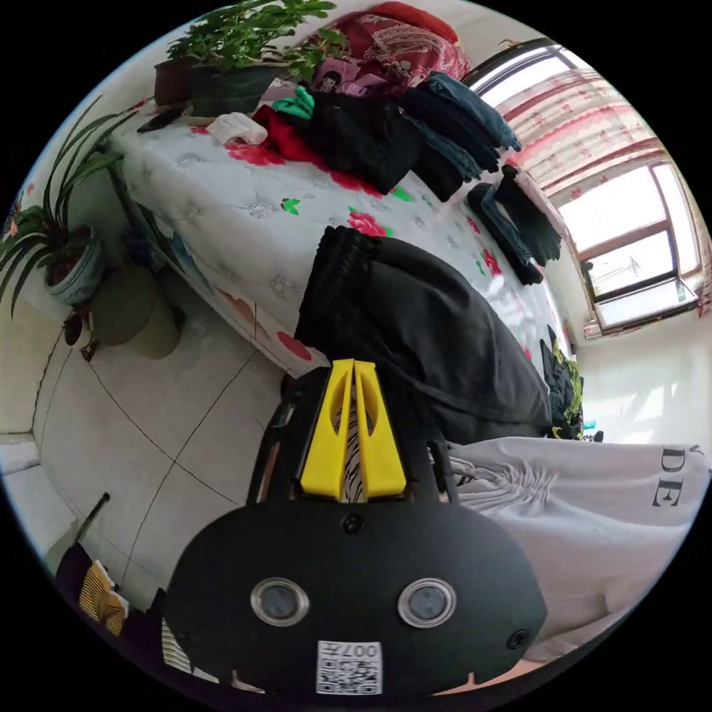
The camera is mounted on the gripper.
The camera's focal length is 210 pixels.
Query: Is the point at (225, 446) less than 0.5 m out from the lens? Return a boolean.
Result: false
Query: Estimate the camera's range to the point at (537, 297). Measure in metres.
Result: 1.017 m
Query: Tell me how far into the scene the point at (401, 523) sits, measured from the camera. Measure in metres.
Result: 0.046 m
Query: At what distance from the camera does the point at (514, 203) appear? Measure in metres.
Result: 0.545 m
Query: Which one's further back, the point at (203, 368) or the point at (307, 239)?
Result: the point at (203, 368)
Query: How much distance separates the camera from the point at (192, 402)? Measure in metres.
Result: 0.802 m
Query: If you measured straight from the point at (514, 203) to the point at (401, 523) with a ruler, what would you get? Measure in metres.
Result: 1.034 m
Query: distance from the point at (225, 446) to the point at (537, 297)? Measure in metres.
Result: 1.980 m
